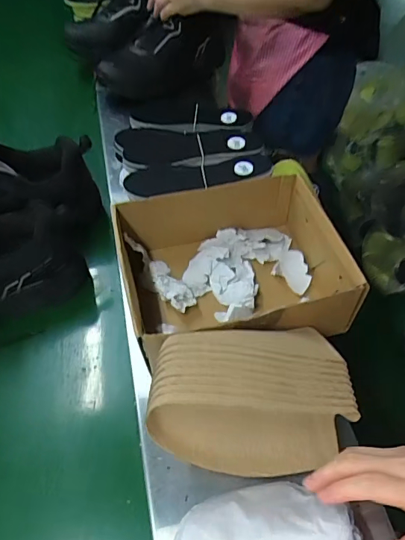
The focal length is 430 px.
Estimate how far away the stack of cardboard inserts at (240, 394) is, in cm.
44.9
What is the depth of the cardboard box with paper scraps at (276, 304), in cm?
56.4
